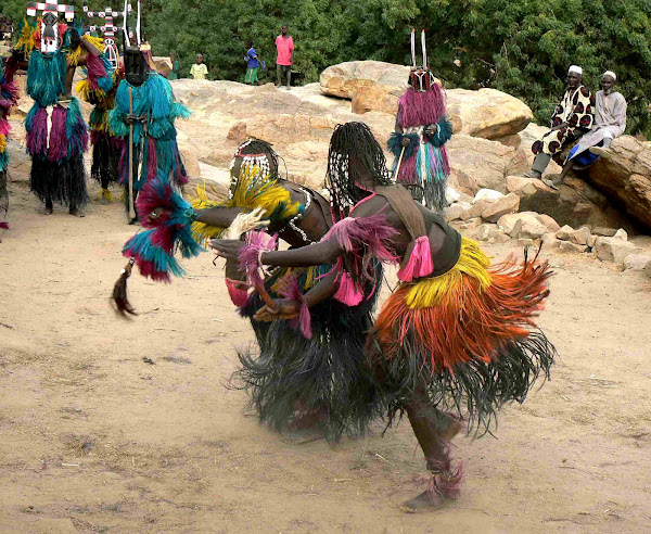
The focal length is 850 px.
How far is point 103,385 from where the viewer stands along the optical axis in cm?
457

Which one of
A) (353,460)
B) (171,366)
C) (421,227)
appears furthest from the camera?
(171,366)

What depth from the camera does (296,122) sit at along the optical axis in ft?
41.9

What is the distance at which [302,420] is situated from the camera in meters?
4.16

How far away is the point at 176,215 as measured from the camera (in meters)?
3.71

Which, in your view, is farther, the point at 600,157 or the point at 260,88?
the point at 260,88

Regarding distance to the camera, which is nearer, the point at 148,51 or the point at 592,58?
the point at 148,51

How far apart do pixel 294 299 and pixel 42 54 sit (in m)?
5.71

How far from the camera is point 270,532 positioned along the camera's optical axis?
10.5 feet

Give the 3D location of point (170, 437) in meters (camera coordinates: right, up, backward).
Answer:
(-0.74, -0.81, -4.02)

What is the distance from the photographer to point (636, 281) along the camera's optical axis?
24.2 feet

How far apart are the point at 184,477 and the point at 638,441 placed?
2260 millimetres

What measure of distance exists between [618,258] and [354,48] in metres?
15.7

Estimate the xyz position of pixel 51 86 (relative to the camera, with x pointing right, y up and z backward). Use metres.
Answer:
(-2.66, 1.75, -8.21)

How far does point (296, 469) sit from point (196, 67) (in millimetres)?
16762

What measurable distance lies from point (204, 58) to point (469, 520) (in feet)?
73.5

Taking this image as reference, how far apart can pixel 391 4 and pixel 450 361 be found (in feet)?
58.7

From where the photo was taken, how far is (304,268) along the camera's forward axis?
13.1ft

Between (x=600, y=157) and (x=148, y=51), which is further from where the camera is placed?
(x=600, y=157)

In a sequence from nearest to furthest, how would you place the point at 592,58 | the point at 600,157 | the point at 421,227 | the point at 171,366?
the point at 421,227 → the point at 171,366 → the point at 600,157 → the point at 592,58

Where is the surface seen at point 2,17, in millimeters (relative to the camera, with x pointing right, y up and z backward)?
(-6076, 4687, -15922)

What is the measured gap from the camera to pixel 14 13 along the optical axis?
26.5 meters

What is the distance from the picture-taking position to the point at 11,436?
382cm
